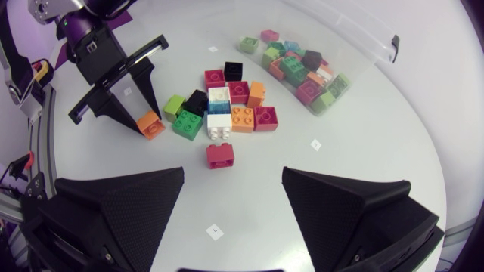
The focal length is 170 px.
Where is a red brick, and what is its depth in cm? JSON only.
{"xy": [220, 156], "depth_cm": 20.0}
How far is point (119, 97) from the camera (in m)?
0.271
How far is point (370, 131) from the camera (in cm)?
27.5
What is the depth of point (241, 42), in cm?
32.1
